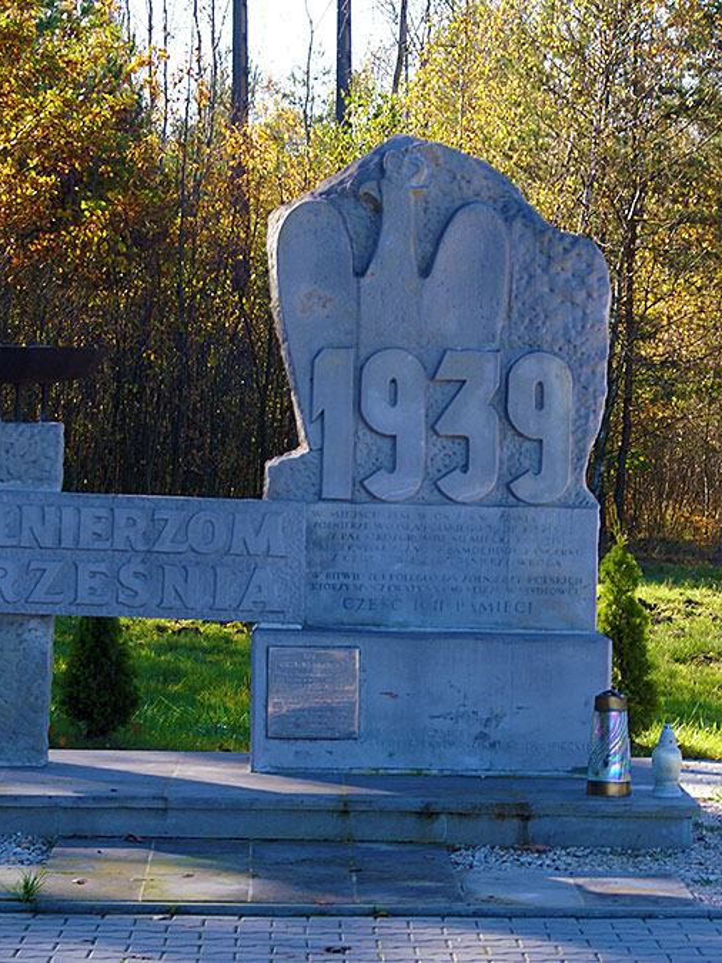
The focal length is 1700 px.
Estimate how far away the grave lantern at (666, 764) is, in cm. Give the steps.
Edge pixels: (667, 723), (666, 797)
Real span ~ 35.4 cm
Span in the image = sqrt((667 - 666)**2 + (797 - 723)**2) = 74 px
Distance = focal length * real span / span in the image = 1700 * 35.4 / 74 = 813.2 cm
